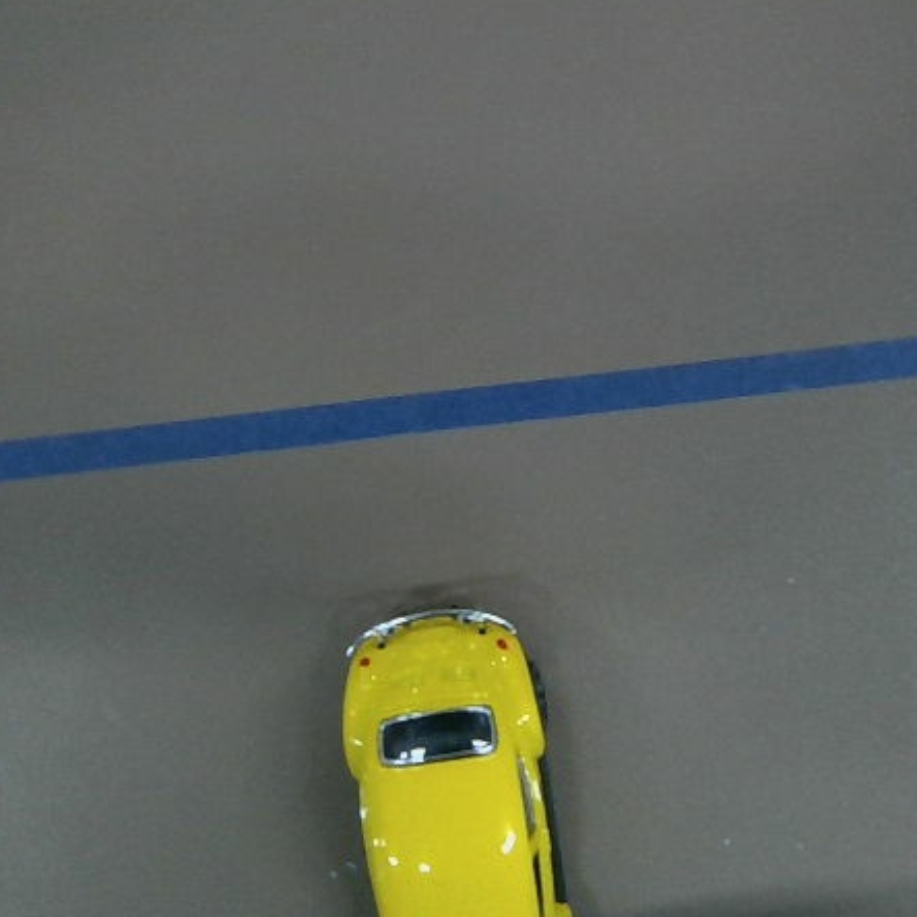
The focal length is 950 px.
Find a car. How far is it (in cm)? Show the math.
Pixel: (440, 796)
Edge pixels: (359, 783), (545, 757)
Apparent size = √((545 - 359)² + (783 - 757)²) = 188 px
Physical size ≈ 4.2 cm
Depth = focal length × physical size / apparent size = 950 × 4.2 / 188 = 21.2 cm
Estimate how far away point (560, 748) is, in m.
0.240
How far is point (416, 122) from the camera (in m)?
0.240
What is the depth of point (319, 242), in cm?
24.1
